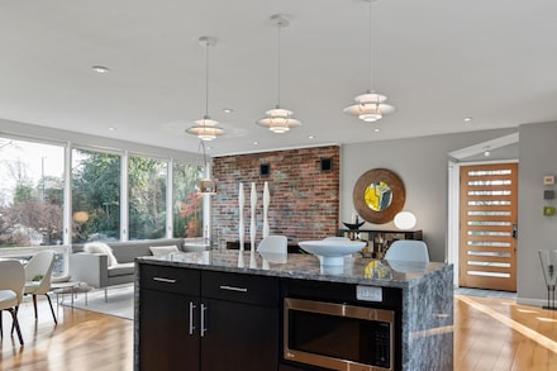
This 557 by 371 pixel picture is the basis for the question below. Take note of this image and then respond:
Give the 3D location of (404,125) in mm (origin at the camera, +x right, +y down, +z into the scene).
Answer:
(1823, -851, 6139)

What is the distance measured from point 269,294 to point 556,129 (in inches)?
201

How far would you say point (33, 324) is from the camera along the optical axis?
16.2 feet

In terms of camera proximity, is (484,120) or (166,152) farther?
(166,152)

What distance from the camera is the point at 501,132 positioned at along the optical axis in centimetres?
611

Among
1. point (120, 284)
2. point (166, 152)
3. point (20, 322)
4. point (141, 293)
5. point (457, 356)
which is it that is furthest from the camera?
point (166, 152)

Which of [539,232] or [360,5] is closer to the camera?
[360,5]

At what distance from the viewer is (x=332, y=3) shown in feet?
8.68

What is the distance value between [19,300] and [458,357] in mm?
4190

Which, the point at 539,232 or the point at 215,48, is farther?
the point at 539,232

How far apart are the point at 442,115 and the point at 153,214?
5.60 m

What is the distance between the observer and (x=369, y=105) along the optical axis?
2.65 meters

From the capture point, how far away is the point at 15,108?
5643 mm

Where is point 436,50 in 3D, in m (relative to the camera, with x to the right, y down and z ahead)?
(1.23, -1.05, 3.33)

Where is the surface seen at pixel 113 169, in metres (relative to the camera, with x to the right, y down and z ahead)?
(-2.89, -0.27, 7.85)

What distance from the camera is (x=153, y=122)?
6333 millimetres

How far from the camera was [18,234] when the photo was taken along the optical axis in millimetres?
6459

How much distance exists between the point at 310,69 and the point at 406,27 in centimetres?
109

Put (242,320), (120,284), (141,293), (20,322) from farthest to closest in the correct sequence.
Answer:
(120,284) → (20,322) → (141,293) → (242,320)

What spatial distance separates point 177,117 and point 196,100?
1.02 metres

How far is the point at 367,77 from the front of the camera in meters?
4.05

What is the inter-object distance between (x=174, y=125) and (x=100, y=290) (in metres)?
2.80

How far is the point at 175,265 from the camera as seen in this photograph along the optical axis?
284 centimetres
